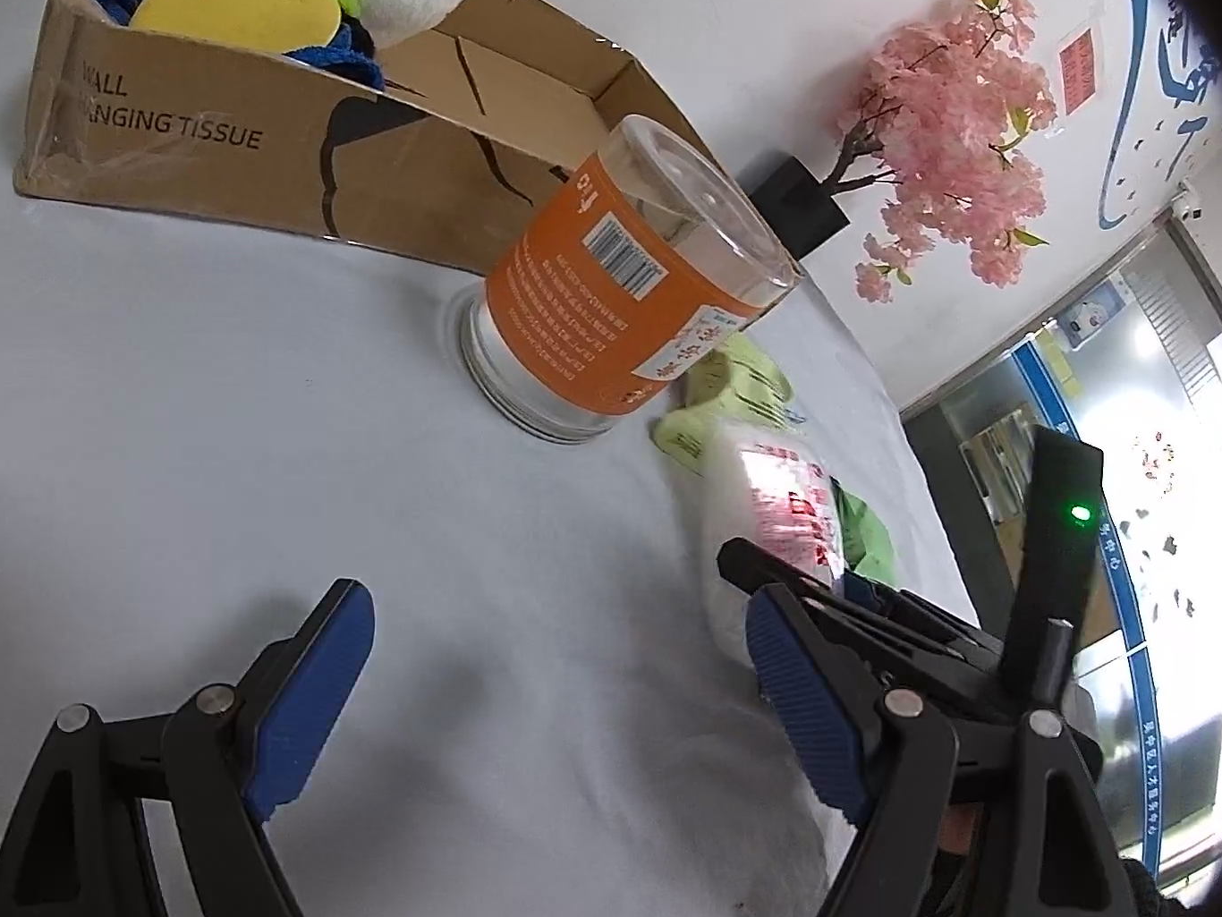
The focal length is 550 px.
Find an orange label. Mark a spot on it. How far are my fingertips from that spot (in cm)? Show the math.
Where the fingertips would meet: pixel (557, 574), depth: about 13.1 cm
Orange label: pixel (608, 299), depth: about 17.4 cm
Forward = object depth - fingertip depth = 17.4 - 13.1 = 4.3 cm
Right of the fingertips: about 1.7 cm
Down from the fingertips: about -7.7 cm
Straight-line distance = sqrt(forward^2 + right^2 + down^2) = sqrt(4.3^2 + 1.7^2 + (-7.7)^2) = 9.0 cm
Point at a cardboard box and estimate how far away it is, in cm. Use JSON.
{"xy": [196, 148], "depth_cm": 14.2}
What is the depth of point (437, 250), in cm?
23.2
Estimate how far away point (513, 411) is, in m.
0.218
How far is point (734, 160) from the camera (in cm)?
68.7
